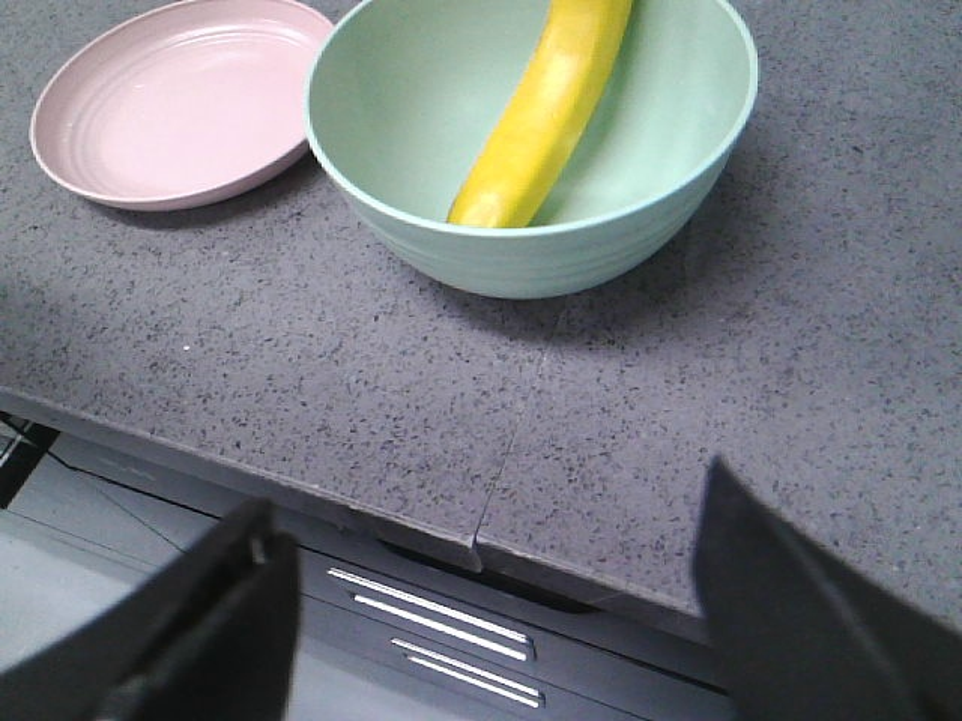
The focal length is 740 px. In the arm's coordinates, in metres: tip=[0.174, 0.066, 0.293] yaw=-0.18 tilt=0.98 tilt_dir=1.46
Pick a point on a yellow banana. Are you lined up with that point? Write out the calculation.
Yellow banana: at (543, 123)
Where the gripper would land if lowered vertically: below the picture
Offset right in the picture: about 0.017 m
Offset up in the picture: about 0.248 m
Picture right, in the arm's axes = (cos(yaw), sin(yaw)) = (cos(-0.18), sin(-0.18)) = (0.984, -0.179)
Picture up, in the arm's axes = (-sin(yaw), cos(yaw)) = (0.179, 0.984)
Move = offset right * picture right + offset up * picture up = 0.017 * (0.984, -0.179) + 0.248 * (0.179, 0.984) = (0.061, 0.241) m
Goal = tip + move = (0.174, 0.066) + (0.061, 0.241) = (0.235, 0.307) m
Distance to move = sqrt(0.061^2 + 0.241^2) = 0.249 m
Lined up (within 0.02 m)? 0.249 >= 0.02, so no
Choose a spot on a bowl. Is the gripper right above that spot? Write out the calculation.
Bowl: at (412, 81)
Where the gripper would land if lowered vertically: below the picture
Offset right in the picture: about -0.049 m
Offset up in the picture: about 0.297 m
Picture right, in the arm's axes = (cos(yaw), sin(yaw)) = (cos(-0.18), sin(-0.18)) = (0.984, -0.179)
Picture up, in the arm's axes = (-sin(yaw), cos(yaw)) = (0.179, 0.984)
Move = offset right * picture right + offset up * picture up = -0.049 * (0.984, -0.179) + 0.297 * (0.179, 0.984) = (0.005, 0.301) m
Goal = tip + move = (0.174, 0.066) + (0.005, 0.301) = (0.179, 0.367) m
Distance to move = sqrt(0.005^2 + 0.301^2) = 0.301 m
Lined up (within 0.02 m)? 0.301 >= 0.02, so no
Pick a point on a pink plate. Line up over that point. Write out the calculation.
Pink plate: at (175, 113)
Where the gripper would land if lowered vertically: below the picture
Offset right in the picture: about -0.212 m
Offset up in the picture: about 0.353 m
Picture right, in the arm's axes = (cos(yaw), sin(yaw)) = (cos(-0.18), sin(-0.18)) = (0.984, -0.179)
Picture up, in the arm's axes = (-sin(yaw), cos(yaw)) = (0.179, 0.984)
Move = offset right * picture right + offset up * picture up = -0.212 * (0.984, -0.179) + 0.353 * (0.179, 0.984) = (-0.145, 0.385) m
Goal = tip + move = (0.174, 0.066) + (-0.145, 0.385) = (0.029, 0.451) m
Distance to move = sqrt((-0.145)^2 + 0.385^2) = 0.411 m
Lined up already (within 0.02 m)? 0.411 >= 0.02, so no
